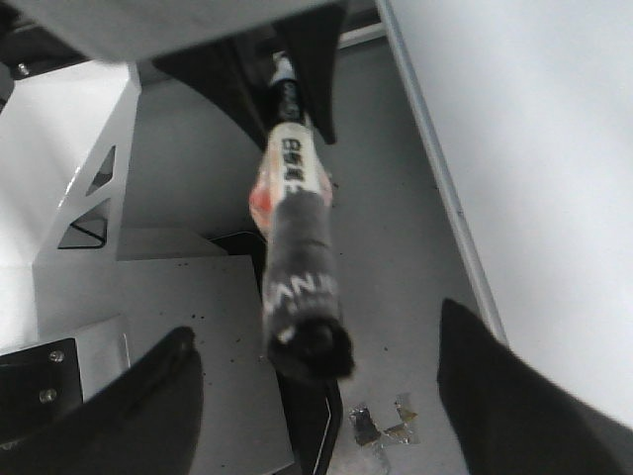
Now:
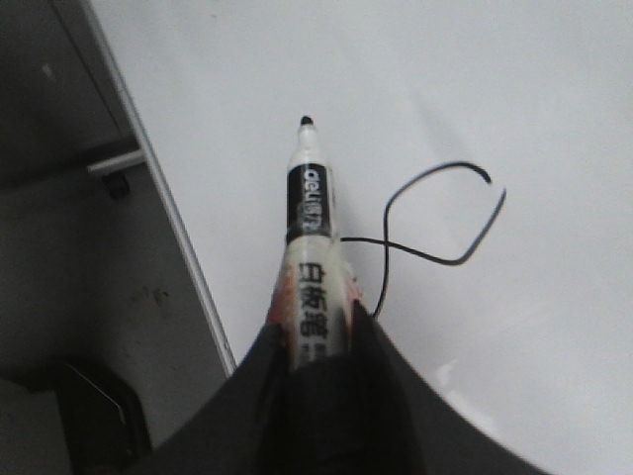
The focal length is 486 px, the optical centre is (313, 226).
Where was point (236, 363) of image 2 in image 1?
[470, 230]
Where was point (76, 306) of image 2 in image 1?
hidden
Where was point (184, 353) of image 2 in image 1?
[350, 244]
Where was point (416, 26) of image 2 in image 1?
out of view
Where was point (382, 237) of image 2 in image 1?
out of view
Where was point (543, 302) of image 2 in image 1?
out of view
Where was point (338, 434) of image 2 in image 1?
moved
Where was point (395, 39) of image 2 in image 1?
out of view
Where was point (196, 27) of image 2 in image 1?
out of view
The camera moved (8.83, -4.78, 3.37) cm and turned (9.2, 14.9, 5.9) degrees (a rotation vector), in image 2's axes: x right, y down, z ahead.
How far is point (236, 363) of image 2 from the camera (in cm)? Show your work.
In image 1: (470, 230)
Lens distortion: small
Without the rotation = (470, 230) rotated by (-9.2, -14.9, -5.9) degrees = (343, 298)
Disparity in x = 343 - 236 = 107 px
Pixels from centre = 343 - 313 = 30 px
Depth = (focal length · move right - pixels from centre · move ahead) / disparity = (486 · 8.83 - 30 · 3.37) / 107 = (4291.38 - 101.1) / 107 = 4190.28 / 107 = 39.2 cm
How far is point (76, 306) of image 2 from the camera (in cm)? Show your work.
In image 1: hidden, so can't triangulate
Depth ≈ 108.8 cm
